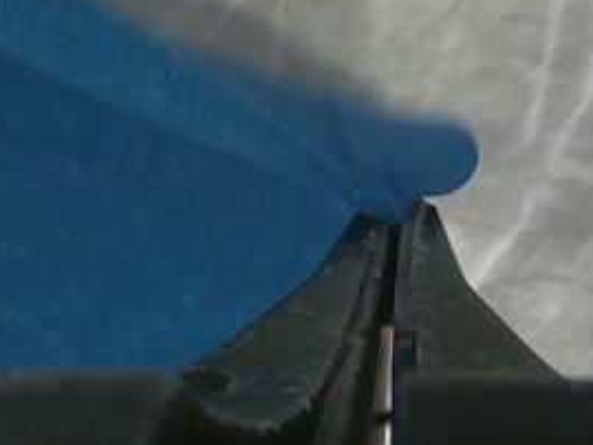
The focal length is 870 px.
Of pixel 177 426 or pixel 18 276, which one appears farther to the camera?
pixel 18 276

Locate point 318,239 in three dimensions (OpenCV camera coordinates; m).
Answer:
(0.006, 0.004, 0.239)

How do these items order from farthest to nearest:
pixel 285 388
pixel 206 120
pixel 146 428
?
1. pixel 206 120
2. pixel 285 388
3. pixel 146 428

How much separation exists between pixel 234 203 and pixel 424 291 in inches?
5.34

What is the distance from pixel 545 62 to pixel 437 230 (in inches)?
4.66

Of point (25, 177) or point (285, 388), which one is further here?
point (25, 177)

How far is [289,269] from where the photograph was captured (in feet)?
0.792

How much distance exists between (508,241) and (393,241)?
13.0cm

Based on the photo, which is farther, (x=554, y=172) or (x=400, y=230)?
(x=554, y=172)

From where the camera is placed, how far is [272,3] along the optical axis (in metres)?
0.219

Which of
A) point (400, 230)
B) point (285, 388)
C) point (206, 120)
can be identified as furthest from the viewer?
point (206, 120)

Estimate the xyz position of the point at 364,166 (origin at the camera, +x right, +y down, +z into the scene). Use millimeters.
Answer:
(18, -15, 234)

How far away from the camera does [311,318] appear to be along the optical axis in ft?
0.314

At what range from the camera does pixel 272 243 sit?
238mm

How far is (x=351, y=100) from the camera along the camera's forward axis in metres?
0.228

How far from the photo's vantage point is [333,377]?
0.081 meters

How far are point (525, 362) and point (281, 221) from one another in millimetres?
158

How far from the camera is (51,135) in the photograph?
0.223m

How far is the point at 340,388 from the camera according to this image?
75 mm

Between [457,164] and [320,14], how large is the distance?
5.6cm

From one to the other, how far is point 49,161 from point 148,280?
4.0cm

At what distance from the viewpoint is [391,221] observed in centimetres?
13.6

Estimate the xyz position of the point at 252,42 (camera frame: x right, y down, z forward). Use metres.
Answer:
(-0.011, -0.046, 0.222)
